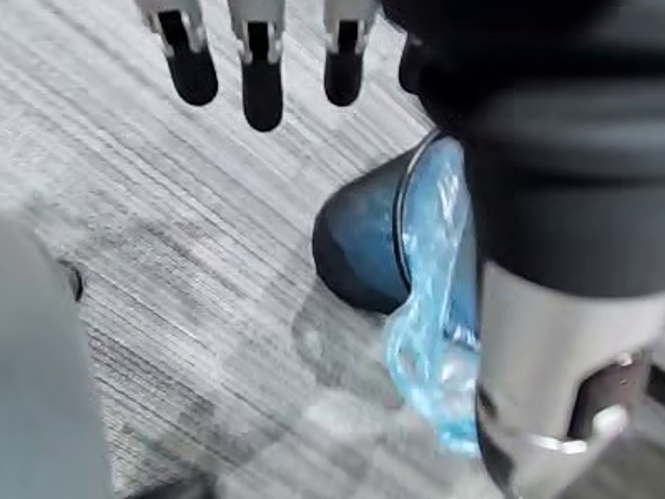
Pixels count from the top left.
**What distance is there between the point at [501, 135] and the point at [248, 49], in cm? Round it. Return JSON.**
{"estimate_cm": 11}

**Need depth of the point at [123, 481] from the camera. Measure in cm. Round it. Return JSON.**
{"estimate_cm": 53}

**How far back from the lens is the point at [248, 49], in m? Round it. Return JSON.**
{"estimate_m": 0.14}

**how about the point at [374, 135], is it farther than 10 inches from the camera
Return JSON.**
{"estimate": true}

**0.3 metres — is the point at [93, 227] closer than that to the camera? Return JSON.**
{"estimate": false}

